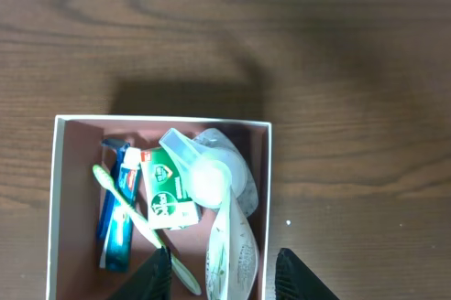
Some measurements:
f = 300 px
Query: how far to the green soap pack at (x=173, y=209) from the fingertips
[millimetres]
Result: 228 mm
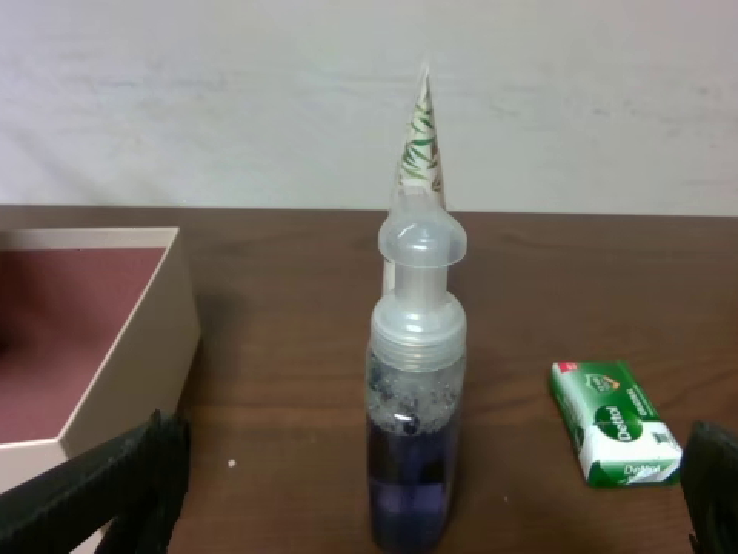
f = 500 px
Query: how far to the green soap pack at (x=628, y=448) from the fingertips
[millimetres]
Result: 226 mm
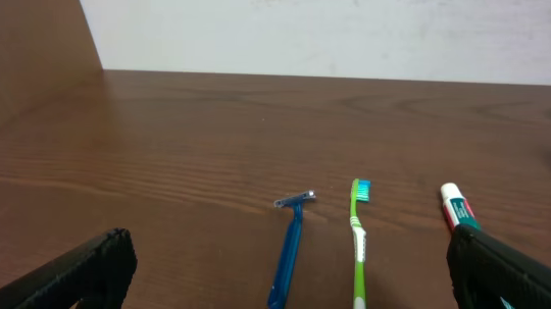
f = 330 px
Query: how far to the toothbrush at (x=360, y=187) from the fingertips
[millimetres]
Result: 266 mm
